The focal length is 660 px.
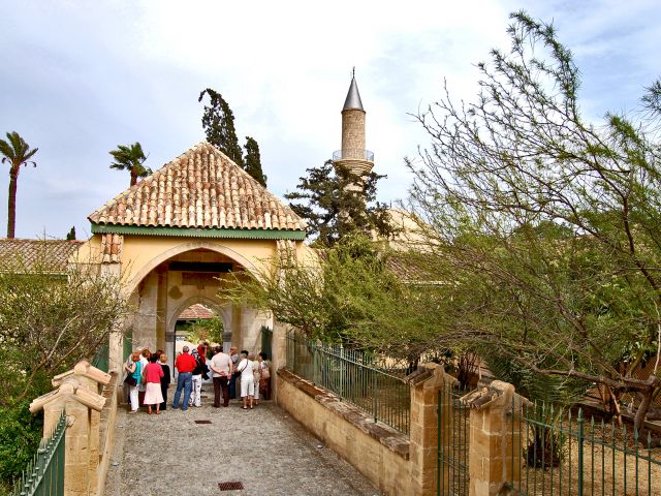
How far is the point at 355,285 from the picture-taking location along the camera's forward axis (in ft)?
45.3

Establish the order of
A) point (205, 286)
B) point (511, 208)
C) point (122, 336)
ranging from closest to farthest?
point (511, 208) → point (122, 336) → point (205, 286)

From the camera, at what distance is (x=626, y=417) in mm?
12258

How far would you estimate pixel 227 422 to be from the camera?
13391 millimetres

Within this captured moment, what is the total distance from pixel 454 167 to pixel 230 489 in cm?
552

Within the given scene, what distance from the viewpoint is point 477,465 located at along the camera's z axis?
21.1ft

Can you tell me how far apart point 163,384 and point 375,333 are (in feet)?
20.6

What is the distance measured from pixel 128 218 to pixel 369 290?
7.00 m

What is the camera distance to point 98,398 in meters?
6.23

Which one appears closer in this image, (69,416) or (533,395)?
(69,416)

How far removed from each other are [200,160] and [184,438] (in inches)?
400

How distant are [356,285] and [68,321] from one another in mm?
5694

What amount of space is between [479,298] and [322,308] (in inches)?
313

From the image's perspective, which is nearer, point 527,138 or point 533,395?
point 527,138

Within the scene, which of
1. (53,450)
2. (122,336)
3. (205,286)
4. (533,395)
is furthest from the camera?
(205,286)

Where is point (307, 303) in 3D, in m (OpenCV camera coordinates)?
(-0.52, 1.23, 14.76)

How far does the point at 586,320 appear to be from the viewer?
234 inches

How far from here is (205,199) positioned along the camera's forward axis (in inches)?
703

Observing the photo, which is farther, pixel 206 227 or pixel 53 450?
pixel 206 227

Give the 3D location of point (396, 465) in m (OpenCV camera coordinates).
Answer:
(0.81, 2.68, 8.16)

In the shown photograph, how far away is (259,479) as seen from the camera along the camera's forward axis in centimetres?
928

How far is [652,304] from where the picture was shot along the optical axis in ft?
17.3

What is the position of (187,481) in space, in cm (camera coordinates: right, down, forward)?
(-199, 324, 919)
